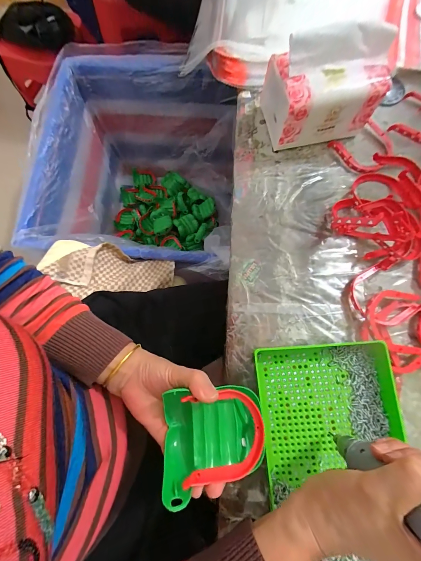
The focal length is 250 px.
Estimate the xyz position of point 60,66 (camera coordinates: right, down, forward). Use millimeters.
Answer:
(-429, -612, 723)

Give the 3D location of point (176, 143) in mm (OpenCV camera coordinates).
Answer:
(-125, -508, 943)

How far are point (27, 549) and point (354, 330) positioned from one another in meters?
0.36

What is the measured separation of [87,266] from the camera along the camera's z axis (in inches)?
22.25

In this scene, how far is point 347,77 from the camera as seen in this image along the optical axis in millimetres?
306

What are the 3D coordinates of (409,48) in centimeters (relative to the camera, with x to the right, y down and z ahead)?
(29.9, -34.9, 38.2)

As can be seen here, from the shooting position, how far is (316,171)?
37.1 centimetres

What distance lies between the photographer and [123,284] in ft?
1.90

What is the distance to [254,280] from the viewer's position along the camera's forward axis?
350mm

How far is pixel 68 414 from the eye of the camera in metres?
0.25

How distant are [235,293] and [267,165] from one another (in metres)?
0.20

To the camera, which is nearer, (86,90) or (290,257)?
(290,257)

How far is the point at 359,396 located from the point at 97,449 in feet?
0.99

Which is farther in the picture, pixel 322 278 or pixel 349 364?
pixel 322 278

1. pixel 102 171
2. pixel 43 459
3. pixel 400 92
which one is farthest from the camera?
pixel 102 171

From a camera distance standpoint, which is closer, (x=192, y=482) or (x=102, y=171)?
(x=192, y=482)

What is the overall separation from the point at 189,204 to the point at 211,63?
0.65 m

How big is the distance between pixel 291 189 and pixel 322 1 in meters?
0.38

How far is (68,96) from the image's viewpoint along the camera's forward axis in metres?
0.76

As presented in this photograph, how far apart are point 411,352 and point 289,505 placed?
0.731ft

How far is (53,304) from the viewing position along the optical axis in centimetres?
29.4

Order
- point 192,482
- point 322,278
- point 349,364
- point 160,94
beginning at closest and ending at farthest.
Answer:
1. point 192,482
2. point 349,364
3. point 322,278
4. point 160,94

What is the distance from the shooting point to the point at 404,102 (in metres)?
0.38
